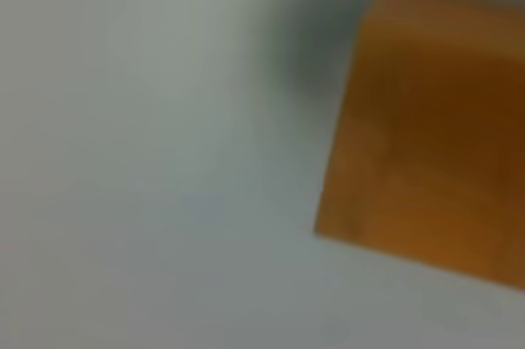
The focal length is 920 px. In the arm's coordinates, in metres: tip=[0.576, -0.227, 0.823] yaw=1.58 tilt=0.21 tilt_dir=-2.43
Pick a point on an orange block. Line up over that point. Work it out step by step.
Orange block: at (470, 91)
Where the gripper would land: (376, 207)
Offset right in the image ~ 0.014 m
Offset up in the image ~ 0.021 m
Image right, in the arm's axes = (cos(yaw), sin(yaw)) = (cos(1.58), sin(1.58)) = (-0.009, 1.000)
Image up, in the arm's axes = (-sin(yaw), cos(yaw)) = (-1.000, -0.009)
Move = offset right * image right + offset up * image up = 0.014 * (-0.009, 1.000) + 0.021 * (-1.000, -0.009) = (-0.021, 0.014) m
Goal = tip + move = (0.576, -0.227) + (-0.021, 0.014) = (0.555, -0.213) m
Distance to move = sqrt((-0.021)**2 + 0.014**2) = 0.025 m
Lined up before the move (within 0.02 m)? 0.025 >= 0.02, so no
